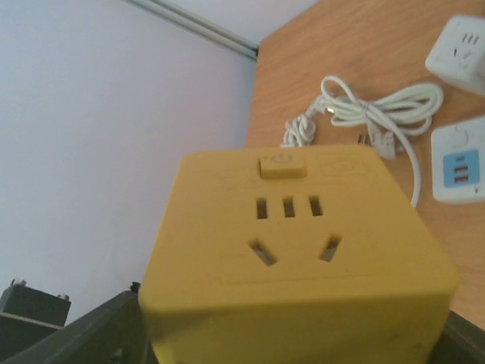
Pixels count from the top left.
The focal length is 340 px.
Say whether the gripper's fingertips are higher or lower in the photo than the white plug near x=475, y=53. lower
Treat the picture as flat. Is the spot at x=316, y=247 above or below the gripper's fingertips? above
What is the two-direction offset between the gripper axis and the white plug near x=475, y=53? right by 0.184 meters, up by 0.052 meters
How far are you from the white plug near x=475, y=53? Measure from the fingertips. about 0.327 meters
